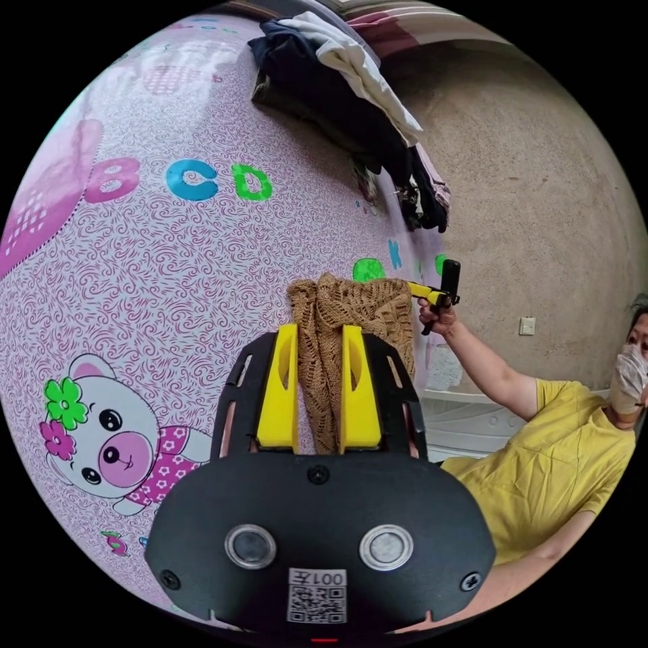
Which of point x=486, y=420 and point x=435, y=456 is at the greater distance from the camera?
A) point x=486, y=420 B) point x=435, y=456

B

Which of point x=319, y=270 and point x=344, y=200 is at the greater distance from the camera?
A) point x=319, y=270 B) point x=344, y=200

B

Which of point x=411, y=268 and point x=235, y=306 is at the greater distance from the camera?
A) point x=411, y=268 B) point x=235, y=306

A

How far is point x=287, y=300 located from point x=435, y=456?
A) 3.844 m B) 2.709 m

B

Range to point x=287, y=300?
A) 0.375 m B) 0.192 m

B

